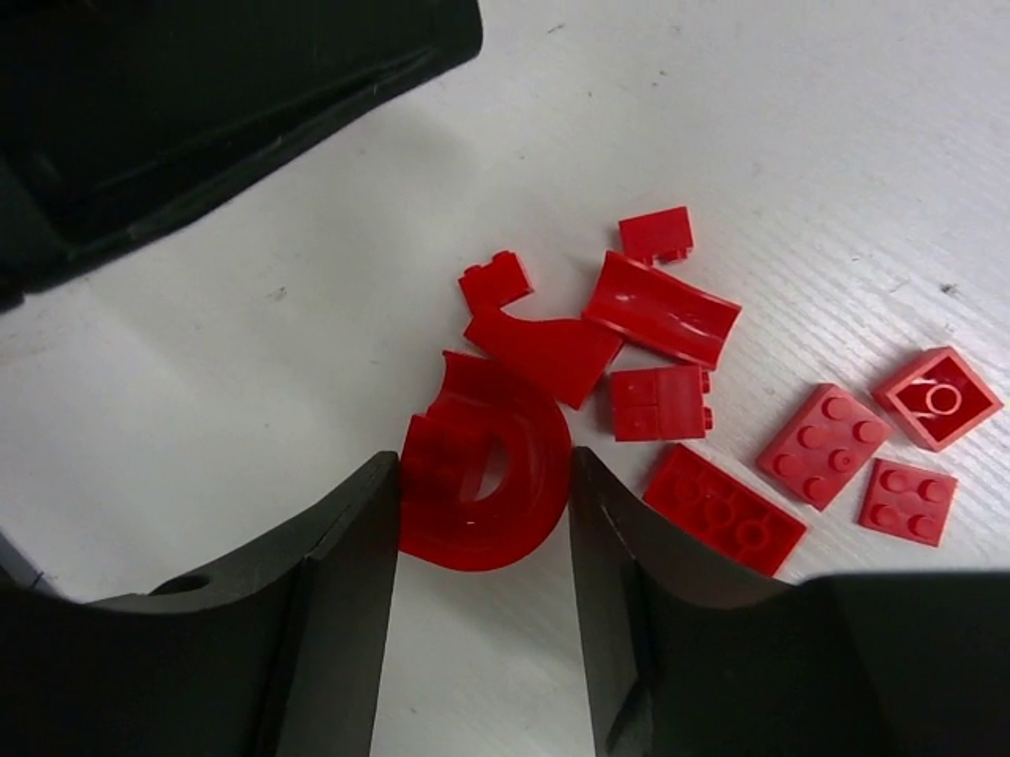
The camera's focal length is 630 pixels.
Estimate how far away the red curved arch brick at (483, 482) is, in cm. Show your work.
True size ≈ 4.6 cm
Opposite edges: (464, 570), (507, 373)
Size in the image = √((507 − 464)² + (570 − 373)²) = 202 px
Depth = focal length × true size ÷ size in the image = 630 × 4.6 ÷ 202 = 14.3 cm
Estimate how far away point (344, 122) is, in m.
0.090
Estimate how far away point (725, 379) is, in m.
0.146
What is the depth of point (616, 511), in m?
0.101
